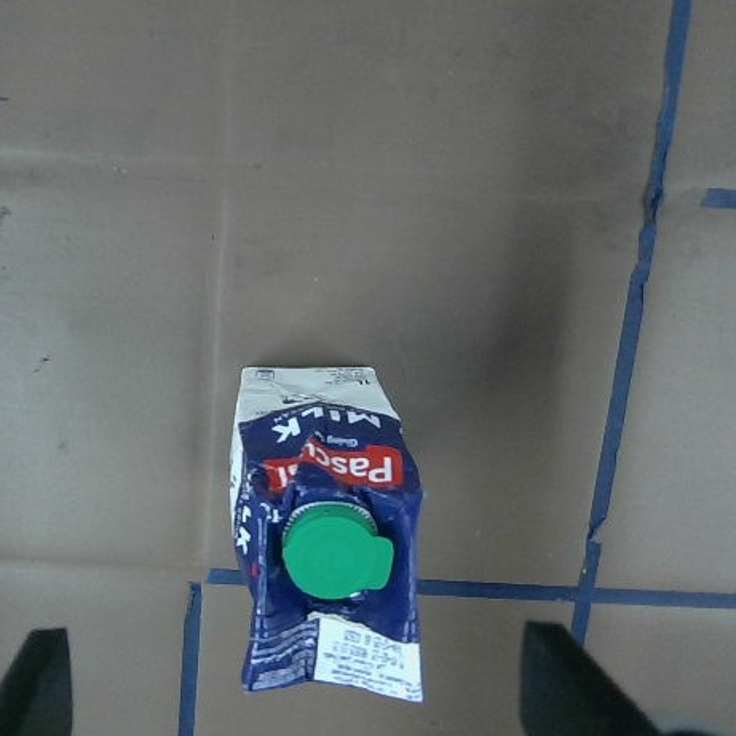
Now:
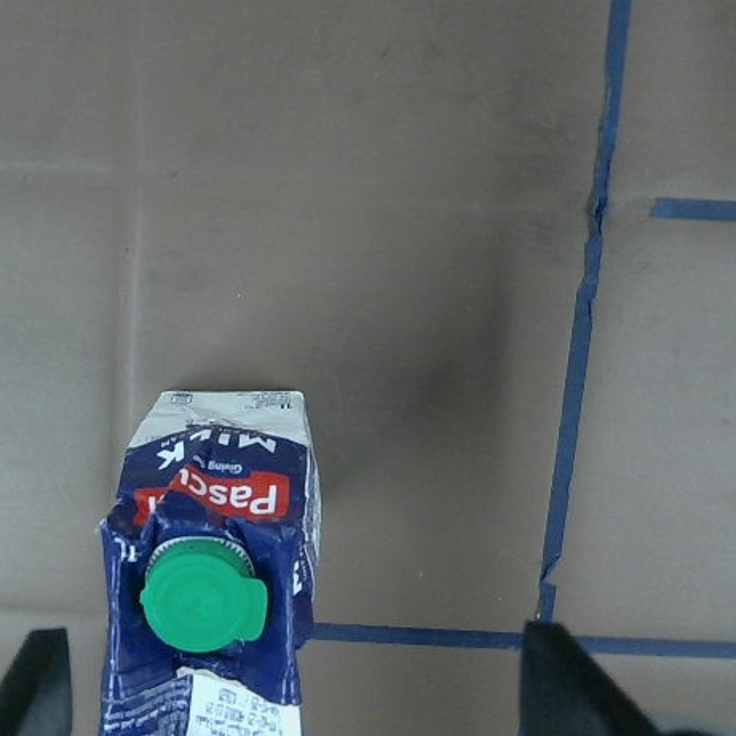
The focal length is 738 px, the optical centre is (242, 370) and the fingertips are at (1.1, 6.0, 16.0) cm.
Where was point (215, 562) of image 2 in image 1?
[348, 523]
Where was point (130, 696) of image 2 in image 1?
[272, 636]
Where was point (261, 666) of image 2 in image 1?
[383, 611]
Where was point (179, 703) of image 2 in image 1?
[307, 642]
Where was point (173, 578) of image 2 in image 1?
[312, 537]
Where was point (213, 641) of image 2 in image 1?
[344, 589]
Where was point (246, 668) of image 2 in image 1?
[369, 612]
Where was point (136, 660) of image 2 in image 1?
[276, 606]
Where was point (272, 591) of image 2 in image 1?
[397, 548]
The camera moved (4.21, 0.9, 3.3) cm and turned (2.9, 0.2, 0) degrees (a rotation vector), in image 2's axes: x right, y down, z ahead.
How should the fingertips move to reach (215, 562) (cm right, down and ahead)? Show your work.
Match in image 1: (348, 523)
Lens distortion: small
Without the rotation = (348, 523) rotated by (-2.9, -0.2, 0) degrees = (347, 562)
Disparity in x = 347 - 215 = 132 px
Pixels from centre = 347 - 242 = 105 px
Depth = (focal length * move right - pixels from centre * move ahead) / disparity = (738 * 4.21 - 105 * 3.3) / 132 = (3106.98 - 346.5) / 132 = 2760.48 / 132 = 20.9 cm
Right of the camera = (x - centre x) * depth / focal length = (215 - 242) * 20.9 / 738 = -0.8 cm
Down from the camera = (y - centre y) * depth / focal length = (562 - 370) * 20.9 / 738 = 5.4 cm
Offset = (right, down, depth) - fingertips = (-0.8, 5.4, 20.9) - (1.1, 6.0, 16.0) = (-1.9, -0.6, 4.9) cm
Between the fingers? no
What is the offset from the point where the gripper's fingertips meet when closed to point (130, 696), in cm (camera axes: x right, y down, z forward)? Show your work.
Match in image 1: (272, 636)
Lens distortion: small
Without the rotation = (272, 636) rotated by (-2.9, -0.2, 0) degrees = (270, 679)
Disparity in x = 270 - 130 = 140 px
Pixels from centre = 270 - 242 = 28 px
Depth = (focal length * move right - pixels from centre * move ahead) / disparity = (738 * 4.21 - 28 * 3.3) / 140 = (3106.98 - 92.4) / 140 = 3014.58 / 140 = 21.5 cm
Right of the camera = (x - centre x) * depth / focal length = (130 - 242) * 21.5 / 738 = -3.3 cm
Down from the camera = (y - centre y) * depth / focal length = (696 - 370) * 21.5 / 738 = 9.5 cm
Offset = (right, down, depth) - fingertips = (-3.3, 9.5, 21.5) - (1.1, 6.0, 16.0) = (-4.4, 3.5, 5.5) cm
Between the fingers? no
